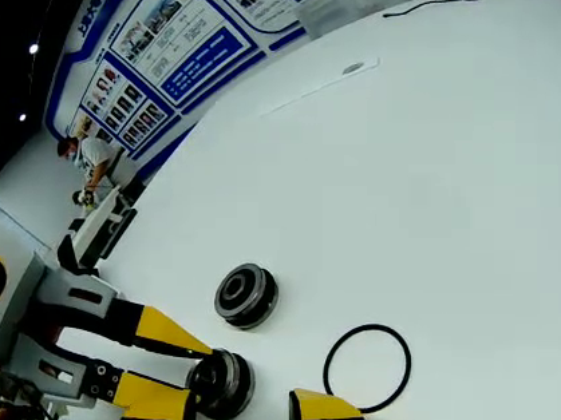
1. What depth would a depth sensor at the camera report for the point at (x=68, y=305)?
It's roughly 0.129 m from the lens.
2. The point at (x=188, y=75) and the point at (x=334, y=54): which one is nearer to the camera?
Closer: the point at (x=334, y=54)
3. Give an estimate of the distance between the point at (x=225, y=171) and the point at (x=91, y=361).
~0.333 m
4. Between the point at (x=129, y=222) and the point at (x=91, y=361), what's closest to the camera?
That's the point at (x=91, y=361).
5. Depth check: which is nearer the camera, the point at (x=225, y=171) or the point at (x=153, y=335)?
That's the point at (x=153, y=335).
